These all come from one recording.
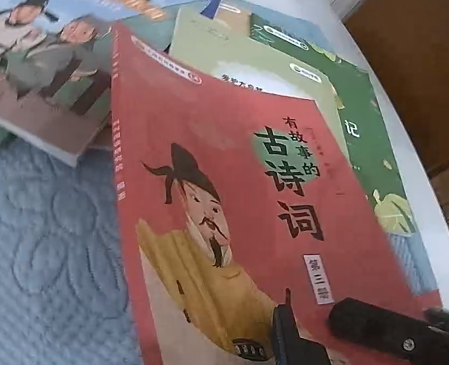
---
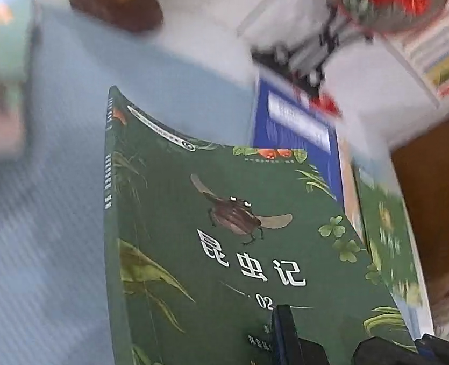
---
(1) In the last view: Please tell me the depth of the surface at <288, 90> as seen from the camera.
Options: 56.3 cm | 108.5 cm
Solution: 56.3 cm
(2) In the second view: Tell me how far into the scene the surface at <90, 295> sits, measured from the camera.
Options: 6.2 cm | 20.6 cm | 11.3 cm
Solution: 20.6 cm
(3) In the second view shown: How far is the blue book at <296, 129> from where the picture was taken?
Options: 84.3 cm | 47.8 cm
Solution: 47.8 cm
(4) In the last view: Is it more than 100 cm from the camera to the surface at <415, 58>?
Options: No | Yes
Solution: No
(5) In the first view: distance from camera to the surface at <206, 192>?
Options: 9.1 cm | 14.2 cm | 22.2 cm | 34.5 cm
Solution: 14.2 cm
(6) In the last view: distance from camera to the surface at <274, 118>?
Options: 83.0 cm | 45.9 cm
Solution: 45.9 cm
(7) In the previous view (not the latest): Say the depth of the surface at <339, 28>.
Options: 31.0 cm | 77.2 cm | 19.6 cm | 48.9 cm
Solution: 48.9 cm
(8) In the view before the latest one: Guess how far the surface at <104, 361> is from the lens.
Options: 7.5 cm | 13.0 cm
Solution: 13.0 cm
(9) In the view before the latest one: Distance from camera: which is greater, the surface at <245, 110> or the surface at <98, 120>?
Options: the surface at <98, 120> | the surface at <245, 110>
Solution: the surface at <245, 110>
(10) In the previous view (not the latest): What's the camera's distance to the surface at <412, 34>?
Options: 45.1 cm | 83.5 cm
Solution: 45.1 cm
